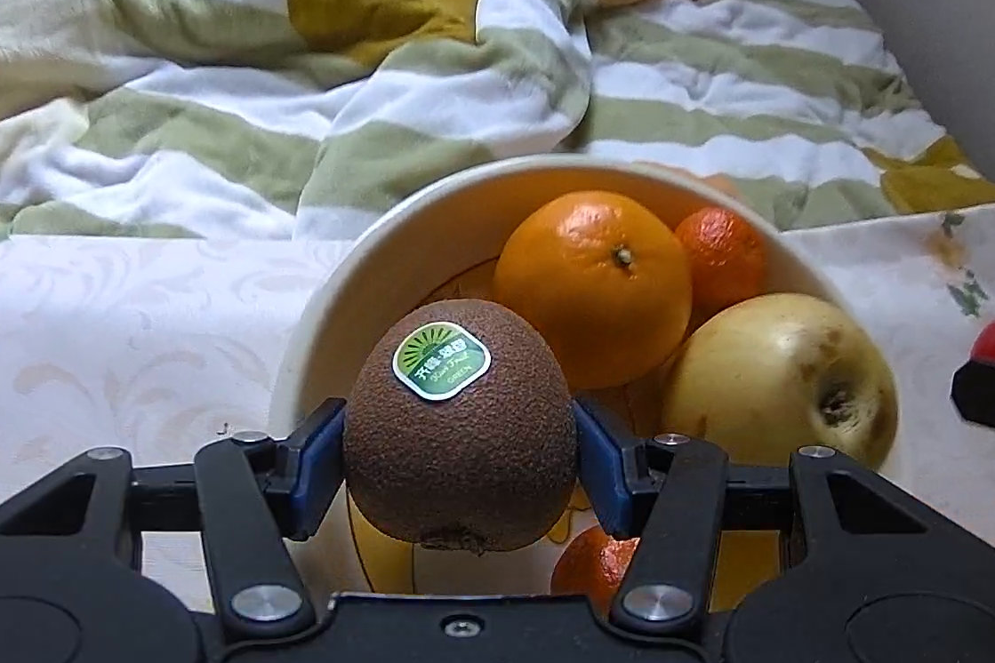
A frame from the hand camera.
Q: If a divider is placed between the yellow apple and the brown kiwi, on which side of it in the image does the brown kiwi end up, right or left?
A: left
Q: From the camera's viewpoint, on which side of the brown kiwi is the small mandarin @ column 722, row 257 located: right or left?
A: right
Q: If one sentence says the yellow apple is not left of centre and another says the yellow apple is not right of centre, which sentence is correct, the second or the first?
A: the first
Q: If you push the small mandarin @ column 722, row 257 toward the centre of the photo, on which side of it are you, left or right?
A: right
